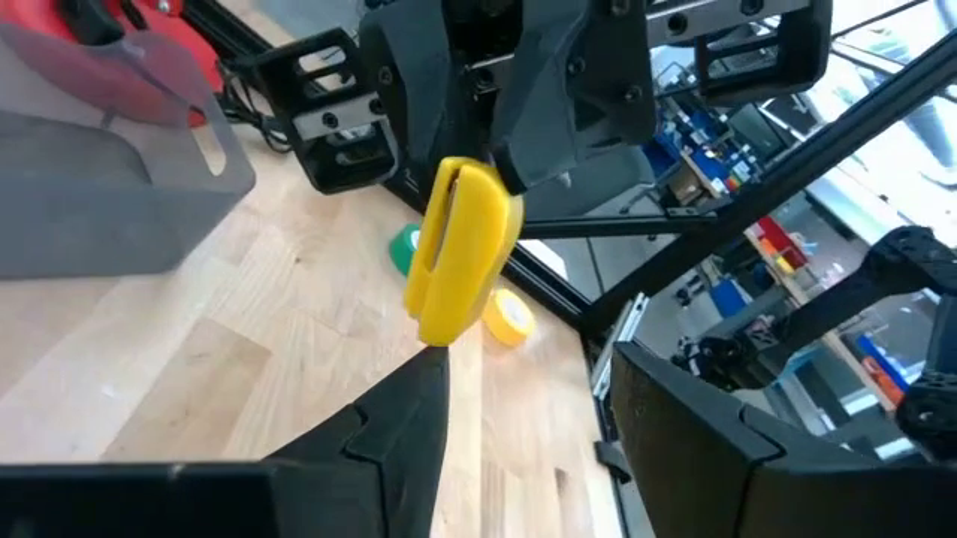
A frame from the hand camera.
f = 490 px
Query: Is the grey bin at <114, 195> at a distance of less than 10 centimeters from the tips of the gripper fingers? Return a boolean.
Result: False
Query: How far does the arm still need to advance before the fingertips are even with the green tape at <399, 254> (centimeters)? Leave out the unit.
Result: 35.6
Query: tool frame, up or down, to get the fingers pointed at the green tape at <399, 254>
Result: down
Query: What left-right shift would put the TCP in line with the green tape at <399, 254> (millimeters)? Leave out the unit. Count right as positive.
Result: -92
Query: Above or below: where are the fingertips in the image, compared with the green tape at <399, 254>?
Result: Below
